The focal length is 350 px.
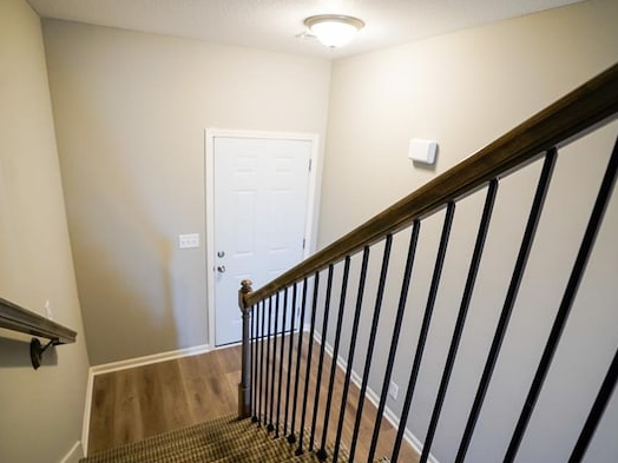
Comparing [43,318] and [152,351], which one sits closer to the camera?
[43,318]

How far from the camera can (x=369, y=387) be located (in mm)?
3053

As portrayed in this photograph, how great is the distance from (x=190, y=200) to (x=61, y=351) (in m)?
1.41

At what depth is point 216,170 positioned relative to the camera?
2.92 meters

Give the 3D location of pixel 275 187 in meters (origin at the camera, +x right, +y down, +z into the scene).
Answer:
(-0.31, -0.40, 3.24)

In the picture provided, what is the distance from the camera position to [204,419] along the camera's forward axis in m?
2.63

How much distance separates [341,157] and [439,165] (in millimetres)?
1090

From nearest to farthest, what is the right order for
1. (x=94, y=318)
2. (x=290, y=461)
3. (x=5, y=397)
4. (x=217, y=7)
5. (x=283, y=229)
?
(x=5, y=397) < (x=290, y=461) < (x=217, y=7) < (x=94, y=318) < (x=283, y=229)

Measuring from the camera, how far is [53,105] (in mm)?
2276

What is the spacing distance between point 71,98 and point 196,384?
2.41m

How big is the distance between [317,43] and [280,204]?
138 cm

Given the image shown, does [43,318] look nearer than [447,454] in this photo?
Yes

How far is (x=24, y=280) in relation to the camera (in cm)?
144

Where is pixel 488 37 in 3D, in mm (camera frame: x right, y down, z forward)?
(923, -1001, 1872)

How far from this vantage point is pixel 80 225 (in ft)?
8.40

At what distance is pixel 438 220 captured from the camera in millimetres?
2212

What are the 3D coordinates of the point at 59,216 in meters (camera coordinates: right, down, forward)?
(-1.65, -0.10, 2.26)

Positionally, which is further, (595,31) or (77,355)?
(77,355)

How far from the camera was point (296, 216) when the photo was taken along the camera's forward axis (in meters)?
3.43

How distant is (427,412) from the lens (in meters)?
2.46

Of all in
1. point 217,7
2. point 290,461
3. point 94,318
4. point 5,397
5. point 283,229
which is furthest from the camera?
point 283,229

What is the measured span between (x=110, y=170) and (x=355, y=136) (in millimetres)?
1918

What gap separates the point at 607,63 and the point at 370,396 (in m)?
2.67
